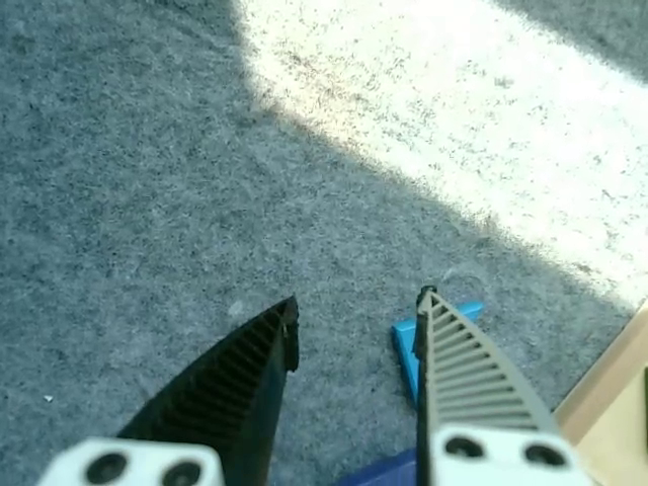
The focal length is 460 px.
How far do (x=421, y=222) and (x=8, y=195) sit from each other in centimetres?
15.1

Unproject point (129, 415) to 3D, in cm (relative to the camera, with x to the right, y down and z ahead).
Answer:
(-7.1, 6.3, 16.9)

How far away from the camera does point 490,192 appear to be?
7.00 inches

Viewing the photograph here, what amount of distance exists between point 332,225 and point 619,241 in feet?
0.375

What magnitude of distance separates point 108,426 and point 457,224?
5.91 inches

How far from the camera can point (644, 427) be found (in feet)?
0.597

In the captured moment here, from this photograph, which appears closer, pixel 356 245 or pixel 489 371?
pixel 489 371

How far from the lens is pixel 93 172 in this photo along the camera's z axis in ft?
0.547

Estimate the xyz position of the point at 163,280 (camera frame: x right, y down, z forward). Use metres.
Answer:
(-0.059, 0.014, 0.169)

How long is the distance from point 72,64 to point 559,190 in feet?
0.619

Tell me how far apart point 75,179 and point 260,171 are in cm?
6.7

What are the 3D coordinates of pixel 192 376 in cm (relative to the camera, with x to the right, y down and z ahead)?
(-2.7, 2.7, 9.4)

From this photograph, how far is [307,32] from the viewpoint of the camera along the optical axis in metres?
0.172

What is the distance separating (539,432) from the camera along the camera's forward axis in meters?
0.076

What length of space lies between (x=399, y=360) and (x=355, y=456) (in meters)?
0.040

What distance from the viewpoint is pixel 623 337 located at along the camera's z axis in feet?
0.590

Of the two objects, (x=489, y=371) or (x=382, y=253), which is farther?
(x=382, y=253)

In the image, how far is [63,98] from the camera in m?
0.165

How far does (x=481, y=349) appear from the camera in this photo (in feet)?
0.332

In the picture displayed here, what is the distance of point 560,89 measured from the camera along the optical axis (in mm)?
179
